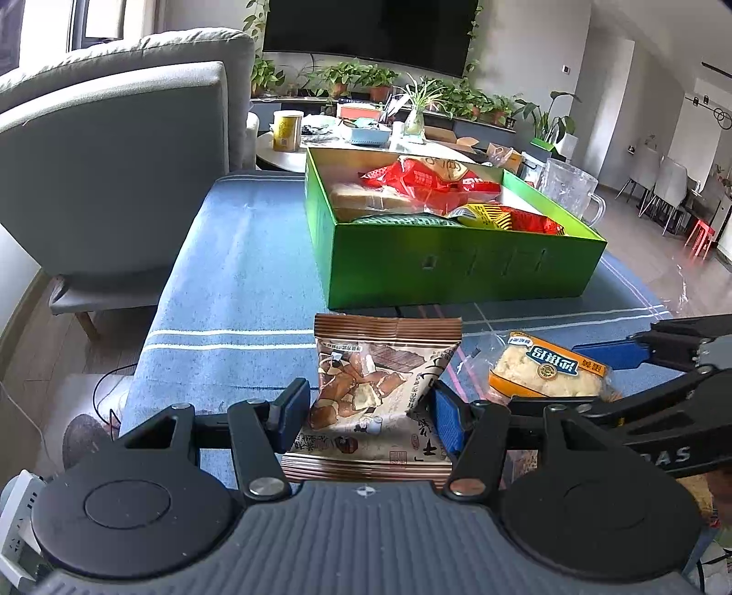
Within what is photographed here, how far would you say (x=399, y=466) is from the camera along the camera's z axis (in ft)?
0.396

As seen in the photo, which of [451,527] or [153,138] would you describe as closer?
[451,527]

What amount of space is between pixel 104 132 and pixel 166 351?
40.9cm

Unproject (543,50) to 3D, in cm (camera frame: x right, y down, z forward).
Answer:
(165.9, -239.9, 222.5)

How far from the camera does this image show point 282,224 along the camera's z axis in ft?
1.114

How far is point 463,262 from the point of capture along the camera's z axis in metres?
0.249

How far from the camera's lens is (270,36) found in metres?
1.749

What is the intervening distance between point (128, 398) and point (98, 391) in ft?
2.395

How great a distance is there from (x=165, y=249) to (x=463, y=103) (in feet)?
8.258

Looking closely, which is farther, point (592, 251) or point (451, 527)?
point (592, 251)

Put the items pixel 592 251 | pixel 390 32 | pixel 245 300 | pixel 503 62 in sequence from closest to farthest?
1. pixel 245 300
2. pixel 592 251
3. pixel 390 32
4. pixel 503 62

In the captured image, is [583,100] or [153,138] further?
[583,100]

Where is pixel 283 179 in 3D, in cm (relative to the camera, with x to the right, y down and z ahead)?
(-11.5, -17.6, 44.3)

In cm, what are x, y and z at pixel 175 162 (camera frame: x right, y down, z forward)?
(-30.5, -23.0, 45.2)

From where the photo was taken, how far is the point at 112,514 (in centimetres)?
4.1

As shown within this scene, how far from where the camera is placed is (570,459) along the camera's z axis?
0.061 metres

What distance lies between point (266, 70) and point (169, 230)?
185.0 cm

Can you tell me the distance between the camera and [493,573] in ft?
0.122

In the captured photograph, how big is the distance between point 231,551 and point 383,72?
2.656m

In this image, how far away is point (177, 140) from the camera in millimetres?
415

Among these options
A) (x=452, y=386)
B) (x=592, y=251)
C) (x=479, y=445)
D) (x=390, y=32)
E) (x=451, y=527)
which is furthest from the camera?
(x=390, y=32)

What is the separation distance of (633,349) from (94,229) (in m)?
0.805

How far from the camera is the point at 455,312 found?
265mm
